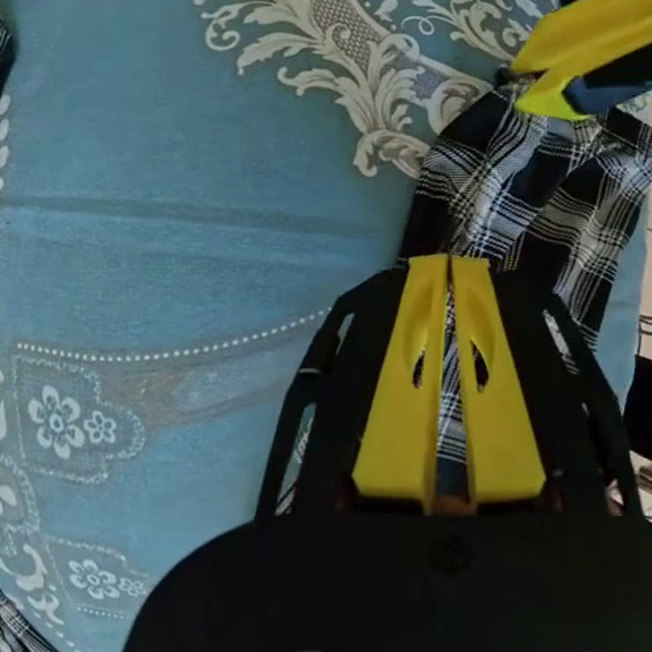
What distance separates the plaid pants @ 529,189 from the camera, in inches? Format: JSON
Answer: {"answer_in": 7.5}
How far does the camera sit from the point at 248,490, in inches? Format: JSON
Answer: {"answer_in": 8.5}
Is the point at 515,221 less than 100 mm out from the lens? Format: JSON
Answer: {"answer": false}
